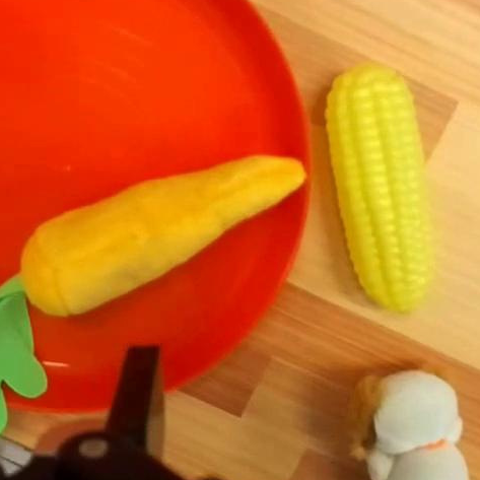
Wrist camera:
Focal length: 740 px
Would a 20 mm slot accommodate the yellow corn toy at [379, 160] widthwise? (yes/no) No
How long is the yellow corn toy at [379, 160], measured along its longest visible side? In millimeters, please. 90 mm
I'd like the distance from the camera to the red-orange plate at [54, 69]. In millimeters, please. 279 mm
